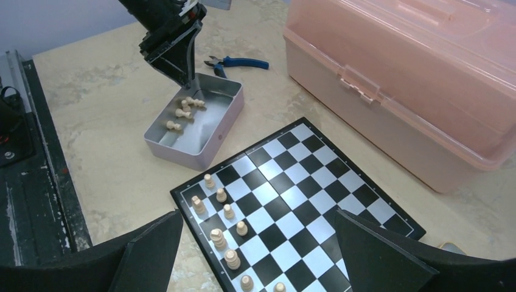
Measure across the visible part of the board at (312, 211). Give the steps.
Actual size ≈ 28.3 cm
Endpoints: (211, 267), (370, 179)
Apparent size = sqrt((370 - 211)^2 + (267 - 179)^2) = 182 px
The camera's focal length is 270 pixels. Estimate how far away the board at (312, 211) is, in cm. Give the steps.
Distance from the camera = focal length * actual size / apparent size = 270 * 28.3 / 182 = 42.0 cm
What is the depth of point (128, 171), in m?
0.472
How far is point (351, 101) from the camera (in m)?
0.472
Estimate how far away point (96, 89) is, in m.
0.604
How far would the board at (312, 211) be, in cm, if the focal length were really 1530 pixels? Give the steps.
Distance from the camera = focal length * actual size / apparent size = 1530 * 28.3 / 182 = 237.9 cm
